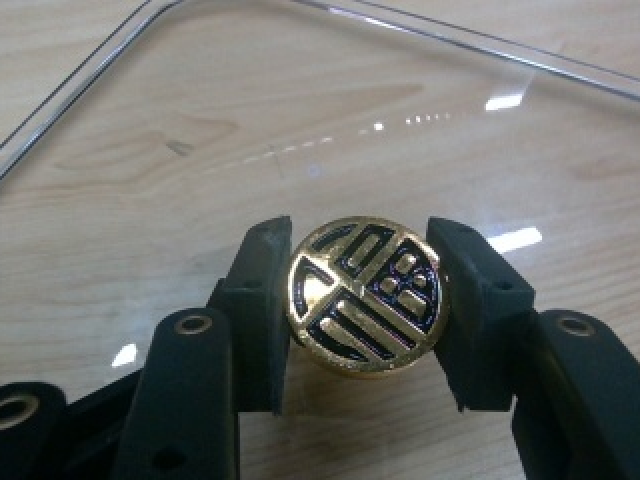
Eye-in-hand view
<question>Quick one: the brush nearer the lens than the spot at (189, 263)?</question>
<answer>brush not found</answer>
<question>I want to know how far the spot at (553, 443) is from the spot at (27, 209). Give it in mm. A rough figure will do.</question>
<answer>around 153 mm</answer>
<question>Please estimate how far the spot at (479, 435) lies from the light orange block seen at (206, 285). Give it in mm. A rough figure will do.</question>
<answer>not found</answer>
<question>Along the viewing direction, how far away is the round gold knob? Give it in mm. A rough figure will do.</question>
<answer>around 80 mm</answer>
